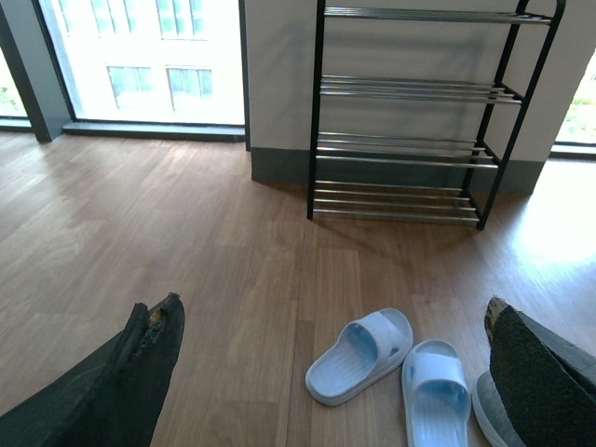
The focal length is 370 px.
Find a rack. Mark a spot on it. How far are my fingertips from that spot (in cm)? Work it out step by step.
Where the fingertips would meet: pixel (329, 306), depth ≈ 10.2 cm
Rack: pixel (425, 202), depth ≈ 112.6 cm
Forward = object depth - fingertip depth = 112.6 - 10.2 = 102.4 cm
Right of the fingertips ≈ 37.9 cm
Down from the fingertips ≈ -9.9 cm
Distance = √(forward² + right² + down²) = √(102.4² + 37.9² + (-9.9)²) = 109.6 cm
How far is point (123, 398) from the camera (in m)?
0.071
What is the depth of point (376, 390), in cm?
62.9
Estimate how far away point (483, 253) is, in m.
0.923
